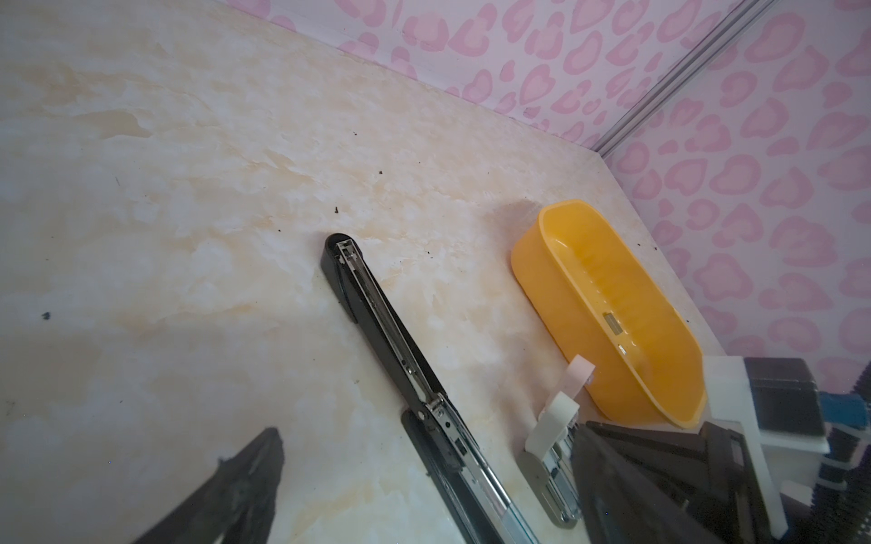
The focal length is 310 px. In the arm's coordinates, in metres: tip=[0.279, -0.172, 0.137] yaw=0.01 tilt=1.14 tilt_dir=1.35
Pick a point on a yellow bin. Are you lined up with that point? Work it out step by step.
Yellow bin: pixel (658, 369)
Where the gripper would land if lowered straight down: (323, 477)
Offset right in the picture ~ 0.392 m
Offset up in the picture ~ 0.116 m
Picture right, in the arm's axes = (cos(yaw), sin(yaw)) = (cos(0.01), sin(0.01)) = (1.000, 0.010)
Picture up, in the arm's axes = (-sin(yaw), cos(yaw)) = (-0.010, 1.000)
Move = offset right * picture right + offset up * picture up = 0.392 * (1.000, 0.010) + 0.116 * (-0.010, 1.000) = (0.391, 0.120) m
Target = tip + move = (0.279, -0.172) + (0.391, 0.120) = (0.670, -0.052) m
Length of the move = sqrt(0.391**2 + 0.120**2) = 0.409 m
Lined up (within 0.02 m)? 0.409 >= 0.02, so no
